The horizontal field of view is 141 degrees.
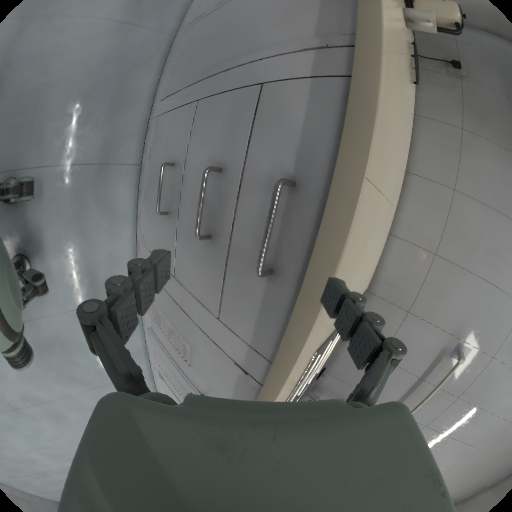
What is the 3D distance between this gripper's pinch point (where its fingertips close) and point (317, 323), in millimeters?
180

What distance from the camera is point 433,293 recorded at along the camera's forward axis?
0.58 meters

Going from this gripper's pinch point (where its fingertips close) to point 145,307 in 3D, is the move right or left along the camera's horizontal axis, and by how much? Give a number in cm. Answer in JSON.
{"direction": "left", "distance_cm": 5.8}

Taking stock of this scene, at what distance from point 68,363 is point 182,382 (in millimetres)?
661

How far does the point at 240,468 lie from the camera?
23 mm

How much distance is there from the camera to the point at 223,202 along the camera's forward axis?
38.8 cm

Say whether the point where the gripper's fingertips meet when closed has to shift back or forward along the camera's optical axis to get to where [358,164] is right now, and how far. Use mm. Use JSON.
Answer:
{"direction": "forward", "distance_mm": 55}

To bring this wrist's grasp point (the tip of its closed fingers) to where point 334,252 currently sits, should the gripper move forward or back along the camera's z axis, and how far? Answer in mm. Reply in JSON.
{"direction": "forward", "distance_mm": 94}

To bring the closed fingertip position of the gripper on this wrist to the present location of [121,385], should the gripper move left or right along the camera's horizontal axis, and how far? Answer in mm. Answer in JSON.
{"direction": "left", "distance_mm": 39}

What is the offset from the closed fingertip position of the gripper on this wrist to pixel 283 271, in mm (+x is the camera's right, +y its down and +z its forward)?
(47, 8, 170)

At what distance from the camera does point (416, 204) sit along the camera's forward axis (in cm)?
58.7

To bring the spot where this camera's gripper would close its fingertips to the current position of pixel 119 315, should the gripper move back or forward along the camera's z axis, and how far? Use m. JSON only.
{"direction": "back", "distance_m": 0.075}

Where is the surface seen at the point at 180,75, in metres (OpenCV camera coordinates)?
(-0.241, -0.577, 0.459)

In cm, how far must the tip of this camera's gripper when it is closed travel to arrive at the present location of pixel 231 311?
29.3

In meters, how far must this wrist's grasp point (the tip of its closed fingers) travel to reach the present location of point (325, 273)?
0.14

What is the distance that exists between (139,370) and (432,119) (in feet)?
3.19

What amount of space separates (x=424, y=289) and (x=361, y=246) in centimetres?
56.7

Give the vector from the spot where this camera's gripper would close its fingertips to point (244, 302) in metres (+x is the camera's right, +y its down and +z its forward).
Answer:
(-0.018, 0.072, 0.240)

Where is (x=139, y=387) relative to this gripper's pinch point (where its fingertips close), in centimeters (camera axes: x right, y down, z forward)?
(-3.3, 2.6, -9.8)

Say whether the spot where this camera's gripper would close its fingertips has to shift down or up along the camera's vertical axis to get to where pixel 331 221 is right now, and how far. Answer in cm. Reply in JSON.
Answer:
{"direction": "up", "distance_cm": 5.8}
